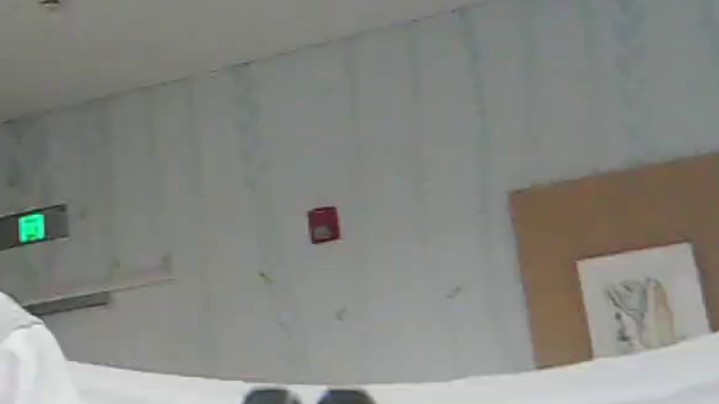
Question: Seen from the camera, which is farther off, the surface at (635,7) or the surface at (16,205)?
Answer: In terms of distance to the camera, between the surface at (635,7) and the surface at (16,205) the larger belongs to the surface at (16,205).

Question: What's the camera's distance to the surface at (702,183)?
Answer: Relative to the camera, the surface at (702,183) sits at a depth of 15.2 feet.

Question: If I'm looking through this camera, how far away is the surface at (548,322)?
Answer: In camera coordinates, the surface at (548,322) has a depth of 15.8 feet.

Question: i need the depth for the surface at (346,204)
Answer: The scene depth at the surface at (346,204) is 17.2 feet.

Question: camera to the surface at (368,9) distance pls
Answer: The surface at (368,9) sits 16.3 feet from the camera.

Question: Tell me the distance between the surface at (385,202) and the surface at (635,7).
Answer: The surface at (635,7) lies at a distance from the surface at (385,202) of about 4.6 feet.

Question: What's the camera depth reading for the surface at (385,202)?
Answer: The camera is separated from the surface at (385,202) by 16.9 feet.

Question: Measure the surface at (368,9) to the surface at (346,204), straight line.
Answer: The surface at (368,9) and the surface at (346,204) are 3.0 feet apart.

